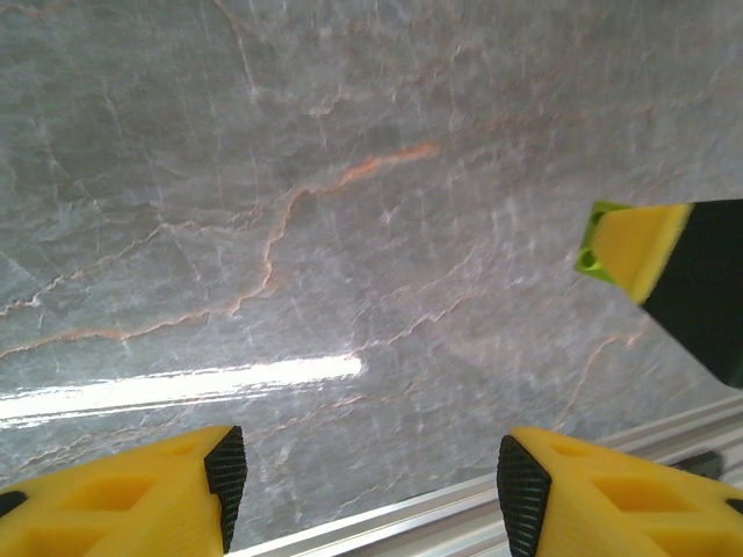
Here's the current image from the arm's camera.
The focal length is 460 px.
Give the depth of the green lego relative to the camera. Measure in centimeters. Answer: Approx. 19.2 cm
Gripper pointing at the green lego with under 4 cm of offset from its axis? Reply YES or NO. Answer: NO
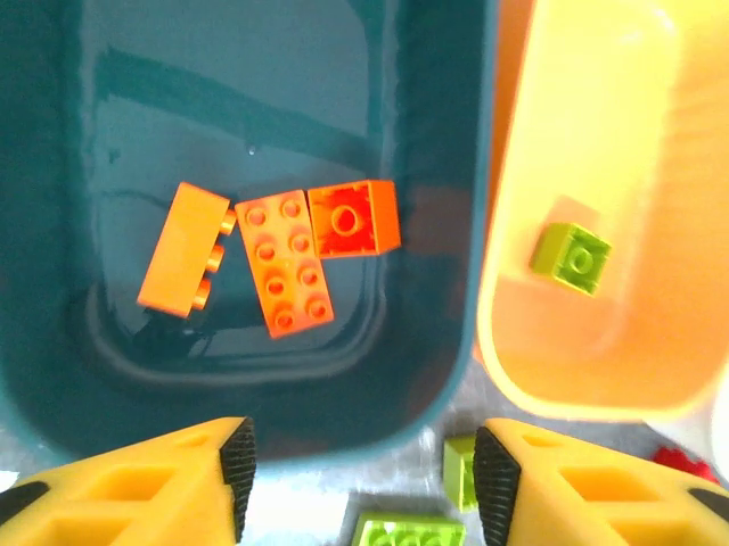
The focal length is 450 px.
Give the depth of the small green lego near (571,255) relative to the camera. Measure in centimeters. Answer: Approx. 24.3 cm
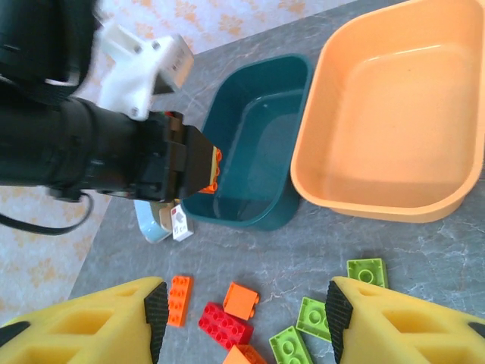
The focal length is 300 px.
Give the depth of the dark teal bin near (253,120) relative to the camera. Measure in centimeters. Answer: Approx. 47.8 cm
